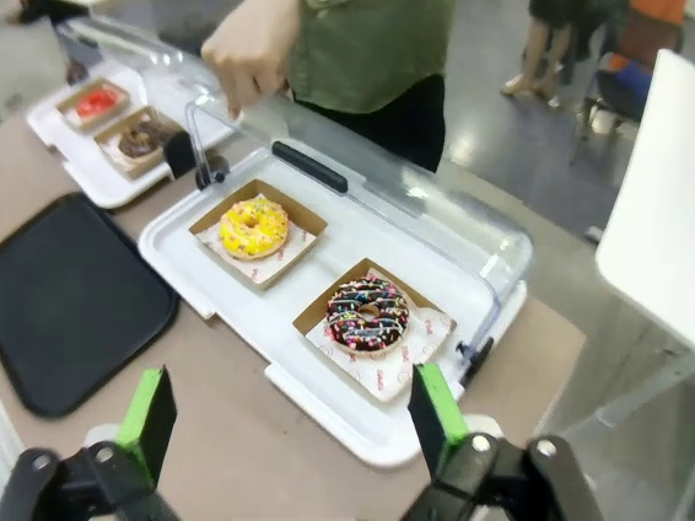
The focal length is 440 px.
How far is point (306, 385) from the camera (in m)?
0.474
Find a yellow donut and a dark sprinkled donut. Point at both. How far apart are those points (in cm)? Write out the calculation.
Yellow donut: at (254, 229), depth ≈ 56.9 cm
Dark sprinkled donut: at (366, 309), depth ≈ 51.2 cm
Difference across the image ≈ 16.7 cm
Depth difference = 56.9 - 51.2 = 5.7 cm
Distance = sqrt(difference across the image^2 + depth difference^2) = sqrt(16.7^2 + 5.7^2) = 17.6 cm
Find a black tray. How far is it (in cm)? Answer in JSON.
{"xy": [69, 299], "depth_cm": 55.0}
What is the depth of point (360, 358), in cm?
48.3
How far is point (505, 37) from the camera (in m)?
2.856
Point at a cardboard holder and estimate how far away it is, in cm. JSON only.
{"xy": [303, 219], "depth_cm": 59.7}
